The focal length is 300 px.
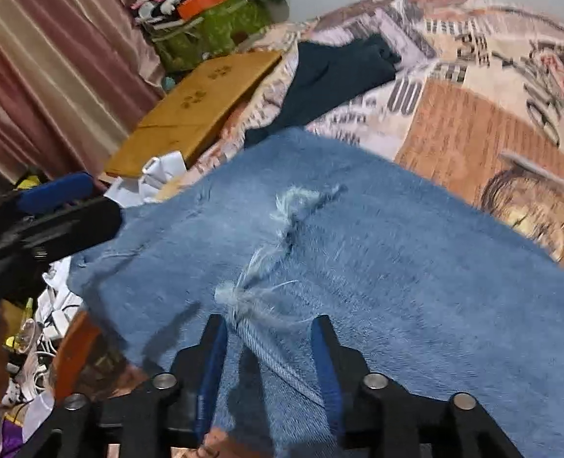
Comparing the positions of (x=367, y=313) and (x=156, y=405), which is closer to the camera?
(x=156, y=405)

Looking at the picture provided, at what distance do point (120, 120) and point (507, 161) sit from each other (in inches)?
66.67

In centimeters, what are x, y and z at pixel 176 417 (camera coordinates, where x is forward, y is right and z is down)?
(6.1, -2.6, 4.6)

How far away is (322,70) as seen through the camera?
49.8cm

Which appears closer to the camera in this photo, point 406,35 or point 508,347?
point 508,347

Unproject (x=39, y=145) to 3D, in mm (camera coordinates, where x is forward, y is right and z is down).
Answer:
(1127, -1219, -458)

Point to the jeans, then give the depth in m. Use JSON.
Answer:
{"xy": [397, 280], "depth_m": 0.153}

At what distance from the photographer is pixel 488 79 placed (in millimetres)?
273

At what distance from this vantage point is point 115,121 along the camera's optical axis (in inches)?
54.65

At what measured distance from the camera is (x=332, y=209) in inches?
7.82

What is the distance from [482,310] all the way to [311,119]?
1.008 feet

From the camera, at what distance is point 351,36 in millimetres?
572

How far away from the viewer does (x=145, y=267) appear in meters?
0.210

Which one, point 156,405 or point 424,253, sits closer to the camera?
point 156,405

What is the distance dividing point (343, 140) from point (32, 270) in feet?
0.883

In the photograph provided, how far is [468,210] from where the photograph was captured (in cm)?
19.3

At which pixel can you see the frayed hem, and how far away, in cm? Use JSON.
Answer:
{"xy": [251, 299], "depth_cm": 15.6}

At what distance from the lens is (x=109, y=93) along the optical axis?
4.342 ft

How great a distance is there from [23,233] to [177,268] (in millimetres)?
122
